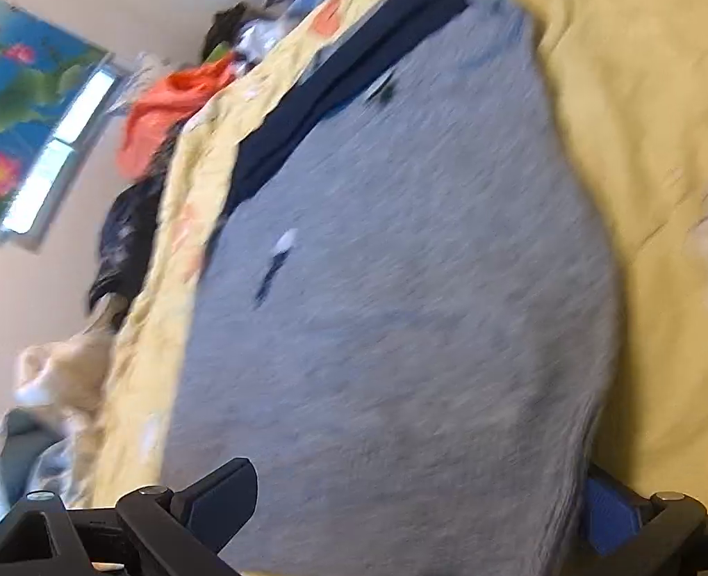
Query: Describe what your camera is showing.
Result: A grey piece of clothing with a dark navy strip along one side lies on a yellow patterned cover between my gripper's jaws, with a pile of assorted fabrics and a bright window in the background.
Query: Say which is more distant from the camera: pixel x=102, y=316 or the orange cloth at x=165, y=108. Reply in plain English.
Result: As for pixel x=102, y=316 and the orange cloth at x=165, y=108, the farther away is the orange cloth at x=165, y=108.
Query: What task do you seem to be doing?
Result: I seem to be handling a grey garment laid on yellow bedding, perhaps to fold it.
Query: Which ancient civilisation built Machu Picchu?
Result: The Inca
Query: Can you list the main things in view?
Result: Grey garment, yellow bedding, piled fabrics, window, gripper jaws
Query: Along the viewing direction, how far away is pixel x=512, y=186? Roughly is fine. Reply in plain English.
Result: Along the camera's viewing axis, pixel x=512, y=186 is 8 in out.
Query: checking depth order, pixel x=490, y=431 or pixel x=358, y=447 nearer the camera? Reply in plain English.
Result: Between pixel x=358, y=447 and pixel x=490, y=431, the nearer to the camera turns out to be pixel x=490, y=431.
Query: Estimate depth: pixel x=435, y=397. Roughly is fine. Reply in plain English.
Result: The camera's distance to pixel x=435, y=397 comes out to 8 in.
